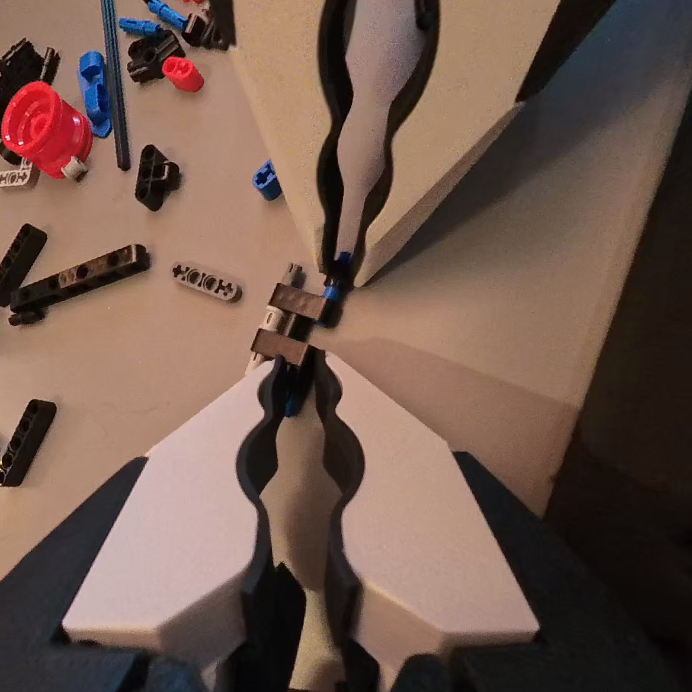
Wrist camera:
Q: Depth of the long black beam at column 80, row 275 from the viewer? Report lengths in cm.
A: Close to 18.9cm.
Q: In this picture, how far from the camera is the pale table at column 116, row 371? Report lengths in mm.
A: About 180mm.
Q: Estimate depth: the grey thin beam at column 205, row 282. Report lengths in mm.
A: 172mm from the camera.
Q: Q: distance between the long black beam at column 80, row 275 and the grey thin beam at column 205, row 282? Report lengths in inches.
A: About 2.3in.
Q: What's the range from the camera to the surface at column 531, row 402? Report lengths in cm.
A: It's roughly 13.4cm from the lens.
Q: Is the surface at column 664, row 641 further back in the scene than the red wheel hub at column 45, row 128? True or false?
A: False
